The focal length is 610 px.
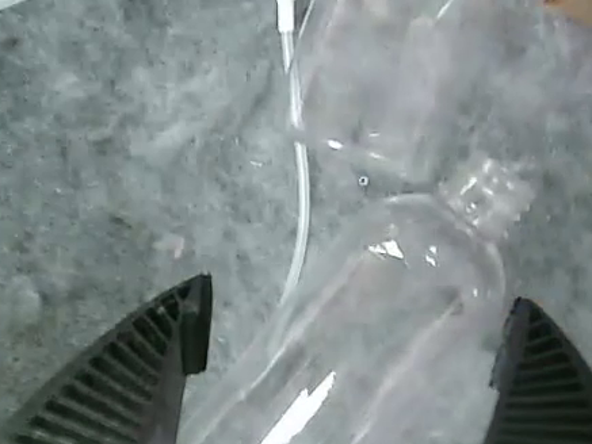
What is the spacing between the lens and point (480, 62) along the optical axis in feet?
0.561

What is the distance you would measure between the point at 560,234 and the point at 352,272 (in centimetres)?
5.7

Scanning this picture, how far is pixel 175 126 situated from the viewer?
0.592 ft

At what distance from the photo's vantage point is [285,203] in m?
0.179

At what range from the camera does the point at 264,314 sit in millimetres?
181

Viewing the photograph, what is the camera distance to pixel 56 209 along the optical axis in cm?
18.4

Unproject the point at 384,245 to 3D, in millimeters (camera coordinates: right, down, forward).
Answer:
(25, 7, 176)

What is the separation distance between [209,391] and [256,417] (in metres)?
0.016

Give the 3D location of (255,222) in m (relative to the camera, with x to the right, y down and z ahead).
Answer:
(-0.012, 0.000, 0.180)

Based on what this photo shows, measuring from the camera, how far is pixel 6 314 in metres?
0.187

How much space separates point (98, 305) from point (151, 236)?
0.088 feet

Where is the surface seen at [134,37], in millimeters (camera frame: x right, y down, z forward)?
(-48, -55, 180)

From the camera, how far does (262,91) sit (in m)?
0.178

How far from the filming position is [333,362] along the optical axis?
0.592ft

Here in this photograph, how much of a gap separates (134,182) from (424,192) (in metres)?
0.085

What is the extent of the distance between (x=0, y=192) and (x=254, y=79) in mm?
86

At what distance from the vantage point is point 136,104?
0.181 metres

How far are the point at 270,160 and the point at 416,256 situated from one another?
0.165ft
